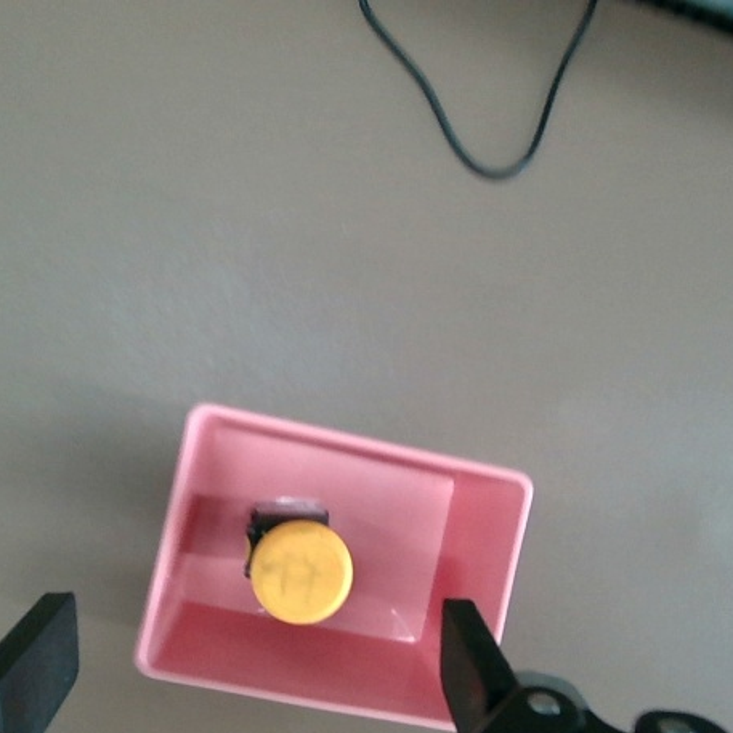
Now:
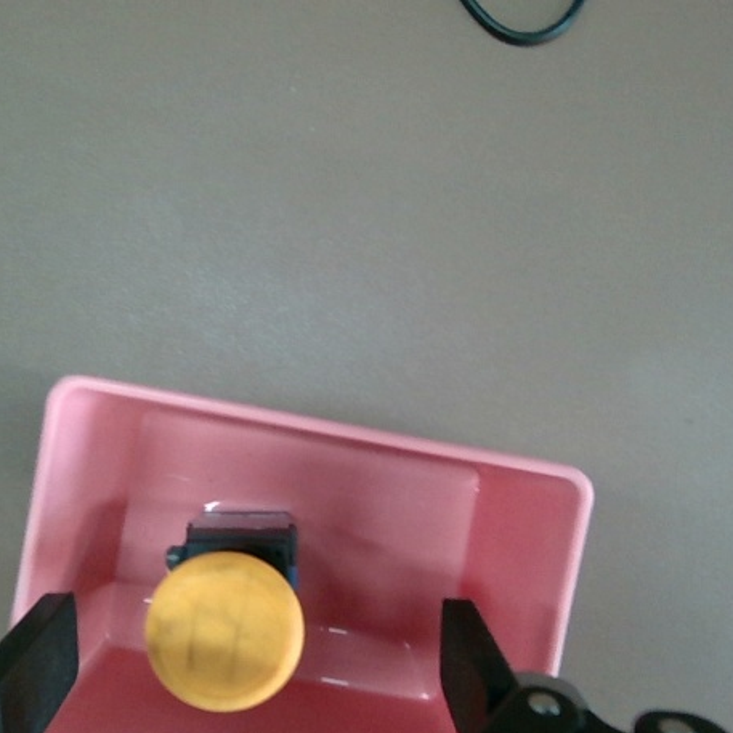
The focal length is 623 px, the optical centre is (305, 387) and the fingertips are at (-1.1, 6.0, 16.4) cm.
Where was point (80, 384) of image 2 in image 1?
[208, 409]
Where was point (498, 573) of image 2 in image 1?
[465, 550]
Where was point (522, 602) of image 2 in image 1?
[481, 572]
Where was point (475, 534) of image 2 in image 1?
[450, 521]
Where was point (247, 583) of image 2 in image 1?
[319, 540]
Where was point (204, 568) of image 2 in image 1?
[291, 530]
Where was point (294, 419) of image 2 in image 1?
[333, 435]
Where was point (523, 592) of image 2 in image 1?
[482, 565]
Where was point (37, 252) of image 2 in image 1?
[139, 307]
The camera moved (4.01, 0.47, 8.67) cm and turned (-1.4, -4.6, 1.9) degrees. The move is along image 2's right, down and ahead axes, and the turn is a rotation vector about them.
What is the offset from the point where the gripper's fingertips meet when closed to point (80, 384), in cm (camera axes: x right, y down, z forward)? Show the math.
In image 1: (208, 409)
Lens distortion: small
Corrected for the turn = (208, 409) rotated by (1.4, 4.6, -1.9) degrees = (259, 396)
Shift in x = 259 - 80 = 179 px
Pixels from centre = 259 - 305 = -46 px
Depth = (focal length × move right - pixels from centre × move ahead) / shift = (623 × 4.01 - (-46) × 8.67) / 179 = (2498.23 - (-398.82)) / 179 = 2897.05 / 179 = 16.2 cm
Right of the camera = (x - centre x) × depth / focal length = (80 - 305) × 16.2 / 623 = -5.9 cm
Down from the camera = (y - centre y) × depth / focal length = (384 - 387) × 16.2 / 623 = -0.1 cm
From the fingertips = (right, down, depth) - fingertips = (-5.9, -0.1, 16.2) - (-1.1, 6.0, 16.4) = (-4.8, -6.1, -0.2) cm
Between the fingers? no
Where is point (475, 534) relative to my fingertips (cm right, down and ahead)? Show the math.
In image 1: (450, 521)
Lens distortion: small
Corrected for the turn = (450, 521) rotated by (1.4, 4.6, -1.9) degrees = (507, 502)
Shift in x = 507 - 475 = 32 px
Pixels from centre = 507 - 305 = 202 px
Depth = (focal length × move right - pixels from centre × move ahead) / shift = (623 × 4.01 - 202 × 8.67) / 32 = (2498.23 - 1751.34) / 32 = 746.89 / 32 = 23.3 cm
Right of the camera = (x - centre x) × depth / focal length = (475 - 305) × 23.3 / 623 = 6.4 cm
Down from the camera = (y - centre y) × depth / focal length = (534 - 387) × 23.3 / 623 = 5.5 cm
From the fingertips = (right, down, depth) - fingertips = (6.4, 5.5, 23.3) - (-1.1, 6.0, 16.4) = (7.5, -0.5, 6.9) cm
Between the fingers? no
